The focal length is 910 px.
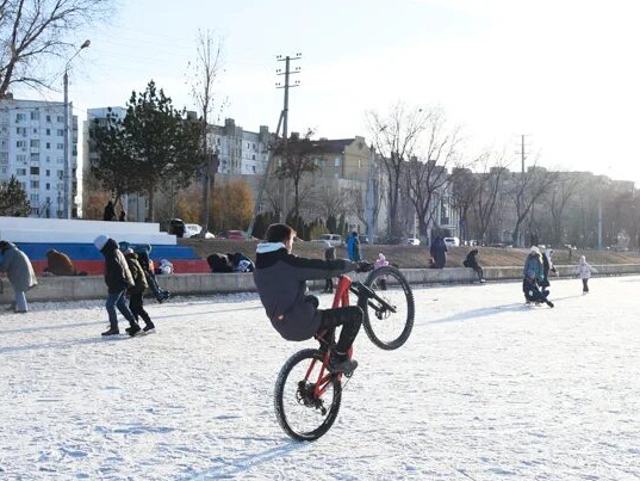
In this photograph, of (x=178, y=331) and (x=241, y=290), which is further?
(x=241, y=290)

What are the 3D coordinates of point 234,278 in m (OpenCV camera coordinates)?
(-2.33, 1.05, 24.78)

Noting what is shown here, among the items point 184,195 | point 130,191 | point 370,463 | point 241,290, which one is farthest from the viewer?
point 184,195

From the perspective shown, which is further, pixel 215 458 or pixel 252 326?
pixel 252 326

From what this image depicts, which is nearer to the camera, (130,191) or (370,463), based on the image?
(370,463)

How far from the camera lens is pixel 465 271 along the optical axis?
35651 millimetres

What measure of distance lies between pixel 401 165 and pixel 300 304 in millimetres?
51314

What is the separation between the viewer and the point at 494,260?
4956cm

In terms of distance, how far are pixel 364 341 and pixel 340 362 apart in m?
6.61

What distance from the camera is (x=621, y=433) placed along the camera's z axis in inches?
273

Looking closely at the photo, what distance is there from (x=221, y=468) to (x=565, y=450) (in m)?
2.45

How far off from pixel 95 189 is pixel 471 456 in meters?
78.0

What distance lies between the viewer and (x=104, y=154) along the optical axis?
1696 inches

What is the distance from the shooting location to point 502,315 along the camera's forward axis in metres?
18.5

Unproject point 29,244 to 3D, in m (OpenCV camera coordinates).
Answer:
(-7.32, 0.10, 23.23)

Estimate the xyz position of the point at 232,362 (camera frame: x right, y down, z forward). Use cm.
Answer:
(-107, 150, 1112)

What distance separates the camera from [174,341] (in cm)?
1340

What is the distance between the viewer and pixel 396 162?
184ft

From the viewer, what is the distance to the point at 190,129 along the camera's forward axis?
4275cm

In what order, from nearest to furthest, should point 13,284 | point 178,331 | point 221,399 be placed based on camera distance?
point 221,399 → point 178,331 → point 13,284

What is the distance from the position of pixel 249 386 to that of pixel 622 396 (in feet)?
12.3

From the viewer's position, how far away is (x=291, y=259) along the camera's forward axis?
21.6 feet

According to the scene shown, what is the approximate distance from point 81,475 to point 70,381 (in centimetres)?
403
